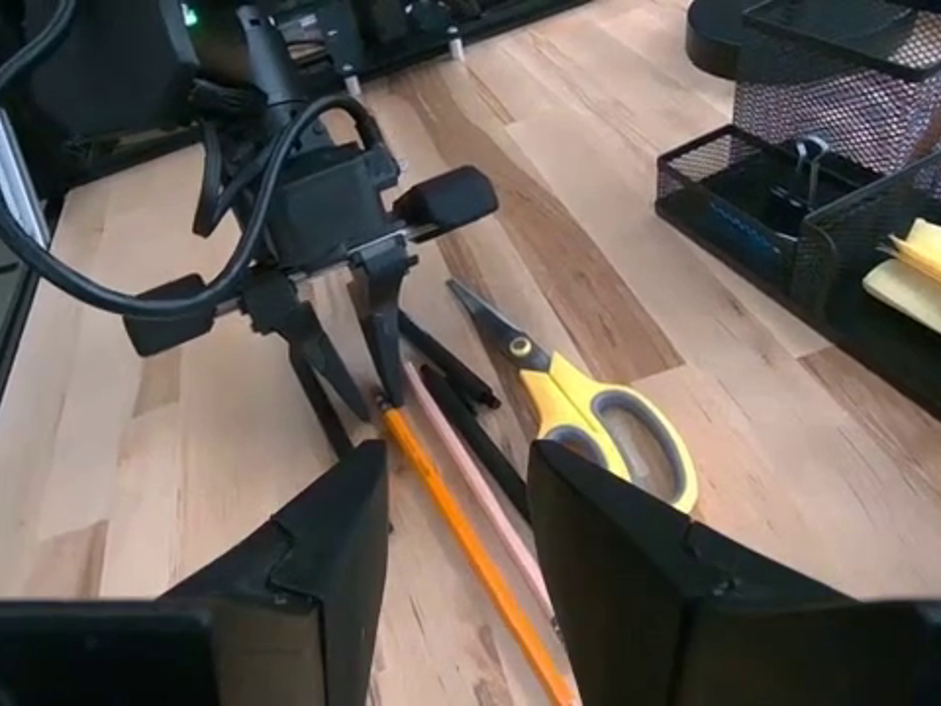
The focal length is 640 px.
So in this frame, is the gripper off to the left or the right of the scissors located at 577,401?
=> left
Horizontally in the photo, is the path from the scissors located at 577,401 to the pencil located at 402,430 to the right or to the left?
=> left
